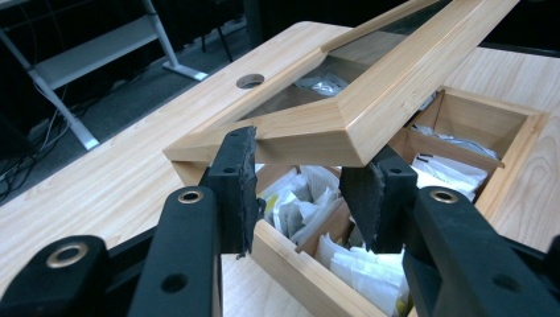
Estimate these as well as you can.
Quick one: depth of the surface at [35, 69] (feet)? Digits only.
5
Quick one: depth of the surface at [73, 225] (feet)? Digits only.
1
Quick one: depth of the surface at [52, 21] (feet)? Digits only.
5
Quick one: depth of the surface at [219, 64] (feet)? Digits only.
7
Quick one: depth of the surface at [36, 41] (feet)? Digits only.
5
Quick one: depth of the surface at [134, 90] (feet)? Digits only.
6
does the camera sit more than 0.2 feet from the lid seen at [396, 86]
yes
